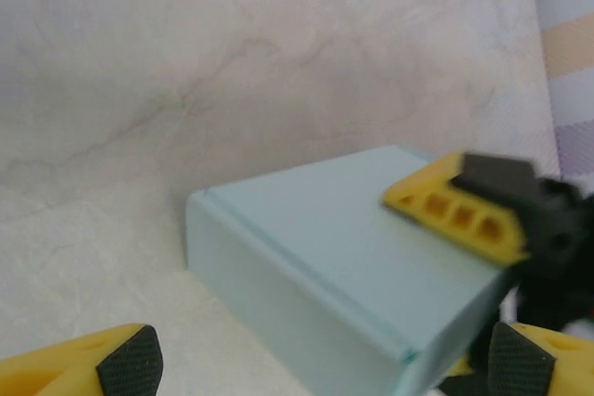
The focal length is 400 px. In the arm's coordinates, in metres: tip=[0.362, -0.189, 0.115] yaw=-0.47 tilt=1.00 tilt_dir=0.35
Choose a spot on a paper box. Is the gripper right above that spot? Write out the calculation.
Paper box: at (328, 253)
Going straight down, the gripper lands at: (142, 319)
Error right in the picture ~ 0.032 m
Error up in the picture ~ 0.023 m
Picture right, in the arm's axes = (cos(yaw), sin(yaw)) = (cos(-0.47), sin(-0.47)) = (0.892, -0.453)
Picture up, in the arm's axes = (-sin(yaw), cos(yaw)) = (0.453, 0.892)
Move = error right * picture right + error up * picture up = 0.032 * (0.892, -0.453) + 0.023 * (0.453, 0.892) = (0.039, 0.006) m
Goal = tip + move = (0.362, -0.189) + (0.039, 0.006) = (0.401, -0.183) m
Distance to move = sqrt(0.039**2 + 0.006**2) = 0.039 m
Lined up (within 0.02 m)? 0.039 >= 0.02, so no
